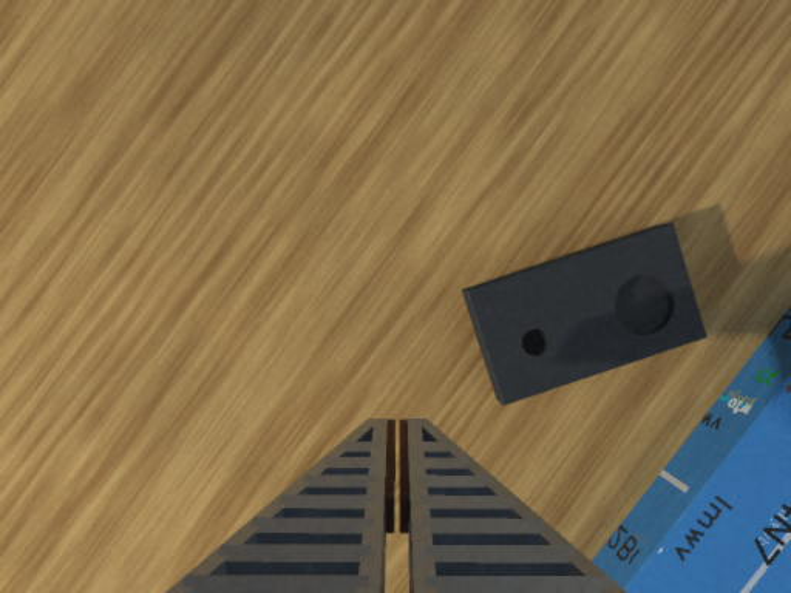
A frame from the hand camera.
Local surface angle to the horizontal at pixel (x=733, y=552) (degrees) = 0°
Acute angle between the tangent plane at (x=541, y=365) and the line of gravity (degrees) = 90°
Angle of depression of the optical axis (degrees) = 87°
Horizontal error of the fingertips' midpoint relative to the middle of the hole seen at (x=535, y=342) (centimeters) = 4.6 centimetres
